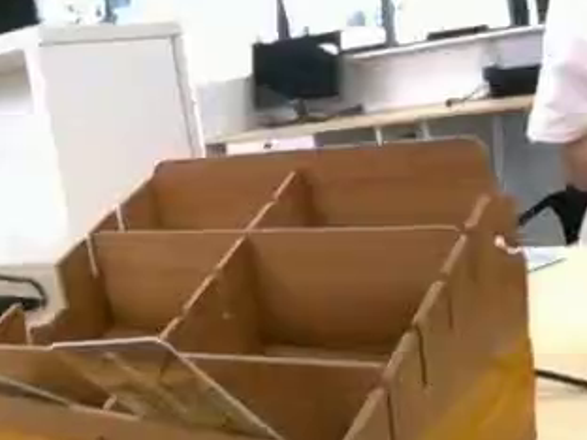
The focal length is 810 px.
Does this frame include the organizer? Yes or no?
yes
Which is nearest the camera out of the surface at x=362, y=205 and the surface at x=333, y=403?
surface at x=333, y=403
